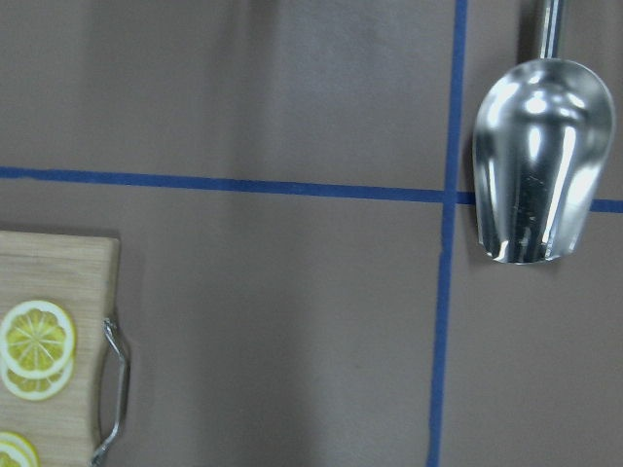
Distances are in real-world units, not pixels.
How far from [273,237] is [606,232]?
0.26m

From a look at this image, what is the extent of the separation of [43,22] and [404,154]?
1.055 ft

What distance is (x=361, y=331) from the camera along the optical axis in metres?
0.35

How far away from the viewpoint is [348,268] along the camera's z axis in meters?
0.36

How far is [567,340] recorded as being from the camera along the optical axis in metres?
0.35

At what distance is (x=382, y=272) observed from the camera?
35.6 cm

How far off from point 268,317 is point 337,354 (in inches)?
2.43

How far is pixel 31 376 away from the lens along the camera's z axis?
33.8 cm

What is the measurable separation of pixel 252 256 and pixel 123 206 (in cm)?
11.3

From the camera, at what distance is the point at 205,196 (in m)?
0.36

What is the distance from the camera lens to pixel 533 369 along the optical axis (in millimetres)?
348

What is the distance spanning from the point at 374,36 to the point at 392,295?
21.0 cm

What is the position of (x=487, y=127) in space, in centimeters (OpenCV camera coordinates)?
(12.7, -7.6, 32.8)

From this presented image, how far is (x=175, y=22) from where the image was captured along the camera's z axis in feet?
1.22

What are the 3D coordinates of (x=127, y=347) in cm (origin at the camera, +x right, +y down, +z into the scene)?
(-14.8, 9.3, 35.9)

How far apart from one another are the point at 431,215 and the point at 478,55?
0.13m

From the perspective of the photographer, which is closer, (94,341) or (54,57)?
(94,341)

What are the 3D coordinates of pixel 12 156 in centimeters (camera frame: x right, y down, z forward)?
(-24.9, -6.3, 37.2)

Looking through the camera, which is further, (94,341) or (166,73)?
(166,73)

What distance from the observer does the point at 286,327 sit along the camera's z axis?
35.7cm
